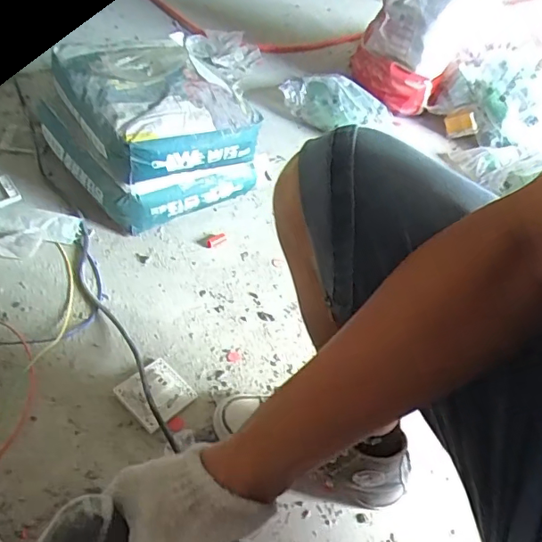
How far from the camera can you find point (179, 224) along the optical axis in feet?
3.121

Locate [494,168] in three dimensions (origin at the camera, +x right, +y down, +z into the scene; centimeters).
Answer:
(52.0, -24.0, 117.2)

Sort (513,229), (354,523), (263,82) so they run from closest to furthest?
(513,229) < (354,523) < (263,82)

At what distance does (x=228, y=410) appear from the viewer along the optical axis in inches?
27.27

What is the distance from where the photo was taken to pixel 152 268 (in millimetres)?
893

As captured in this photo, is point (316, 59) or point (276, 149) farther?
point (316, 59)

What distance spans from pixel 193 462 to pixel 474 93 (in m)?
1.231

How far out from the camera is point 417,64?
1233mm

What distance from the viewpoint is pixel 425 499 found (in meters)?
0.699

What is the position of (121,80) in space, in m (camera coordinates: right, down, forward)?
(-0.276, -0.352, 0.932)

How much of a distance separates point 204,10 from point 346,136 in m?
1.570

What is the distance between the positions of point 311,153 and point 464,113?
1046mm

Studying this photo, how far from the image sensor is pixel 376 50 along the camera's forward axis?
4.082ft

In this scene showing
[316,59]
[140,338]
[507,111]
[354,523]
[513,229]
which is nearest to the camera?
[513,229]

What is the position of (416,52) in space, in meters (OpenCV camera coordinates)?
(0.352, -0.529, 1.216)

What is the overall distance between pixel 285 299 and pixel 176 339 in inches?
7.94

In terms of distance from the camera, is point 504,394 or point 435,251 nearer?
point 435,251

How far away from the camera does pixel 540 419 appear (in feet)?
1.124

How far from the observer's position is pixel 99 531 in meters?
0.296

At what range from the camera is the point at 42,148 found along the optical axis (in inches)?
41.68

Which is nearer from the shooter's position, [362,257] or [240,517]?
[240,517]

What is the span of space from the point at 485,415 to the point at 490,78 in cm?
111.0

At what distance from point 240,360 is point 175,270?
0.214 metres
